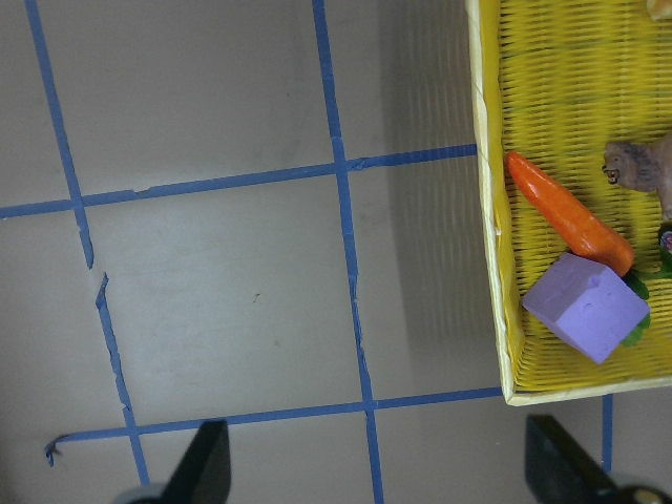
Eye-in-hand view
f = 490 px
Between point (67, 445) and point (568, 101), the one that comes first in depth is point (568, 101).
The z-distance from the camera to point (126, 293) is forty-six centimetres.
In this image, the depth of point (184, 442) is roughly fifty centimetres.
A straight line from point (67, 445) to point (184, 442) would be twelve centimetres long.
